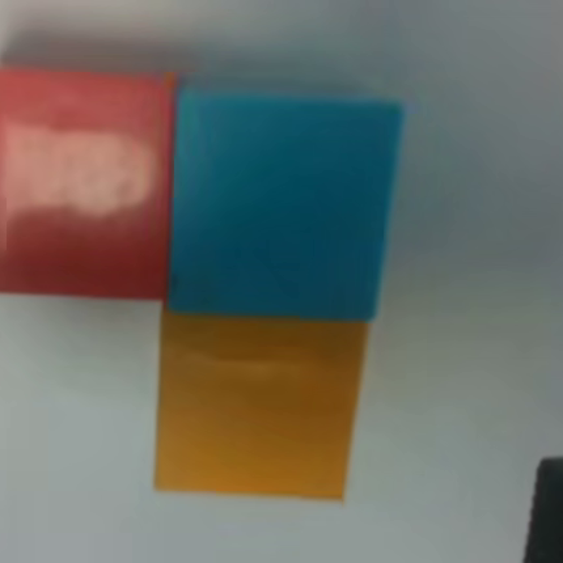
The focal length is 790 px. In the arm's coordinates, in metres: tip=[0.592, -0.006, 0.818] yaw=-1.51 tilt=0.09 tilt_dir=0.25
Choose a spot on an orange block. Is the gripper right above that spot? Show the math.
Orange block: at (254, 401)
Spot straight below the gripper: (239, 405)
Error right in the image ~ 0.002 m
Error up in the image ~ 0.001 m
Image right, in the arm's axes = (cos(yaw), sin(yaw)) = (cos(-1.51), sin(-1.51)) = (0.061, -0.998)
Image up, in the arm's axes = (-sin(yaw), cos(yaw)) = (0.998, 0.061)
Move = error right * image right + error up * image up = 0.002 * (0.061, -0.998) + 0.001 * (0.998, 0.061) = (0.001, -0.002) m
New position = tip + move = (0.592, -0.006) + (0.001, -0.002) = (0.593, -0.008) m
Length of the move = sqrt(0.001**2 + (-0.002)**2) = 0.002 m
Lined up (within 0.02 m)? 0.002 < 0.02, so yes
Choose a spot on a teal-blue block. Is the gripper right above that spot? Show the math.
Teal-blue block: at (280, 204)
Spot straight below the gripper: (239, 405)
Error right in the image ~ 0.006 m
Error up in the image ~ 0.041 m
Image right, in the arm's axes = (cos(yaw), sin(yaw)) = (cos(-1.51), sin(-1.51)) = (0.061, -0.998)
Image up, in the arm's axes = (-sin(yaw), cos(yaw)) = (0.998, 0.061)
Move = error right * image right + error up * image up = 0.006 * (0.061, -0.998) + 0.041 * (0.998, 0.061) = (0.041, -0.003) m
New position = tip + move = (0.592, -0.006) + (0.041, -0.003) = (0.633, -0.009) m
Length of the move = sqrt(0.041**2 + (-0.003)**2) = 0.041 m
Lined up (within 0.02 m)? 0.041 >= 0.02, so no
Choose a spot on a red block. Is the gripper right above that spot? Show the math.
Red block: at (60, 178)
Spot straight below the gripper: (239, 405)
Error right in the image ~ -0.032 m
Error up in the image ~ 0.045 m
Image right, in the arm's axes = (cos(yaw), sin(yaw)) = (cos(-1.51), sin(-1.51)) = (0.061, -0.998)
Image up, in the arm's axes = (-sin(yaw), cos(yaw)) = (0.998, 0.061)
Move = error right * image right + error up * image up = -0.032 * (0.061, -0.998) + 0.045 * (0.998, 0.061) = (0.043, 0.035) m
New position = tip + move = (0.592, -0.006) + (0.043, 0.035) = (0.635, 0.029) m
Length of the move = sqrt(0.043**2 + 0.035**2) = 0.055 m
Lined up (within 0.02 m)? 0.055 >= 0.02, so no
